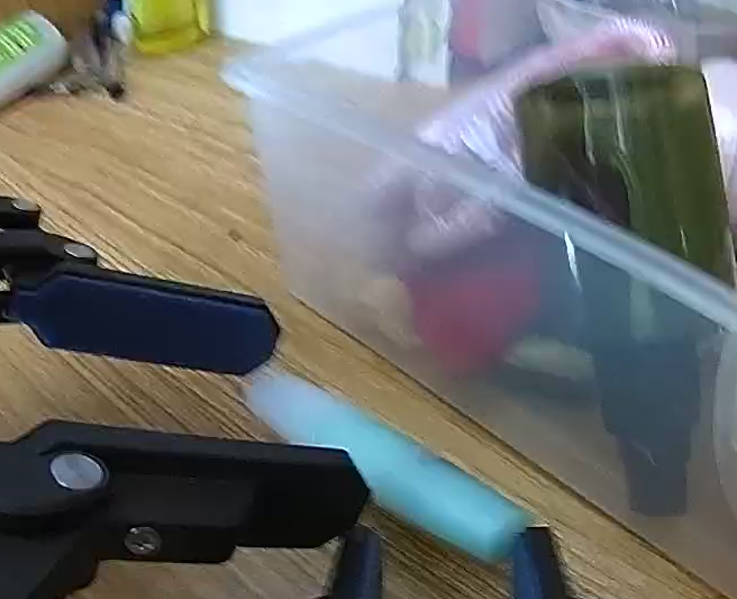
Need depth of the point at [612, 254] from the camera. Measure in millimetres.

Approx. 102 mm

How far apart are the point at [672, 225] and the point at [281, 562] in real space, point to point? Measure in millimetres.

Approx. 108 mm

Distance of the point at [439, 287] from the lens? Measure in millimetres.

Approx. 145 mm

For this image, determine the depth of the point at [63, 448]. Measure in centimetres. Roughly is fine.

Approx. 8 cm

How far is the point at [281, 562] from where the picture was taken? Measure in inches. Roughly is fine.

Approx. 6 in

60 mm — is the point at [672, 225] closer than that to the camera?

Nope

